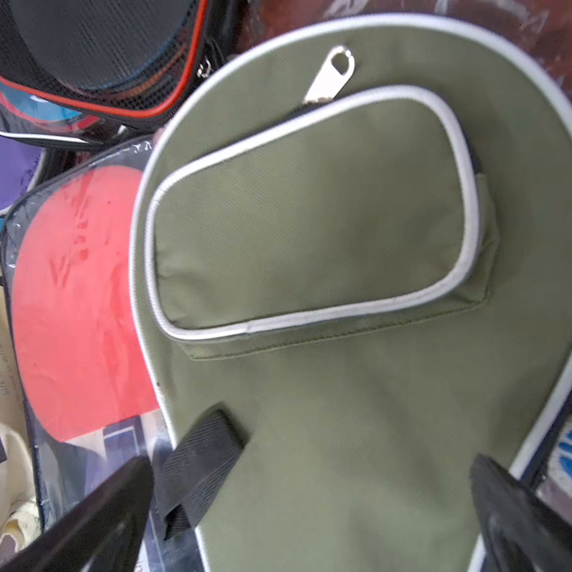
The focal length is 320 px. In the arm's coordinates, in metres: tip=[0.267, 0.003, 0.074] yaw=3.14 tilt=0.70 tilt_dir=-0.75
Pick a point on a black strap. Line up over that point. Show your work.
Black strap: at (201, 471)
Where the gripper would land: (352, 431)
Gap right in the picture ≈ -0.064 m
Gap up in the picture ≈ -0.025 m
Picture right, in the arm's axes = (cos(yaw), sin(yaw)) = (cos(3.14), sin(3.14)) = (-1.000, 0.002)
Picture up, in the arm's axes = (-sin(yaw), cos(yaw)) = (-0.002, -1.000)
Move = gap right × picture right + gap up × picture up = -0.064 × (-1.000, 0.002) + (-0.025) × (-0.002, -1.000) = (0.064, 0.025) m
New position = tip + move = (0.267, 0.003) + (0.064, 0.025) = (0.331, 0.028) m
Distance to move = √(0.064² + 0.025²) = 0.069 m
Already lined up (within 0.02 m)? 0.069 ≥ 0.02, so no
